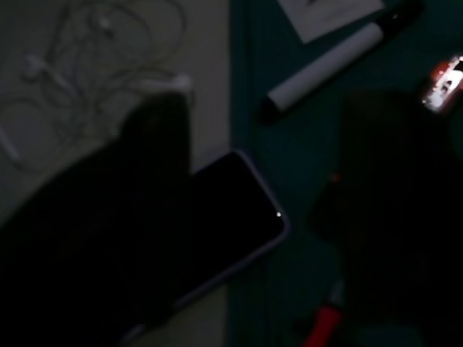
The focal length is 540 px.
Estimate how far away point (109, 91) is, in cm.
39.0
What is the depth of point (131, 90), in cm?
39.0
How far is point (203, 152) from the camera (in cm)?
37.7
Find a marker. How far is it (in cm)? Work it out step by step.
Position in the image: (361, 42)
Edges: (262, 112), (421, 1)
Apparent size = √((421 − 262)² + (112 − 1)²) = 194 px
Physical size ≈ 14.5 cm
Depth = focal length × physical size / apparent size = 540 × 14.5 / 194 = 40.4 cm
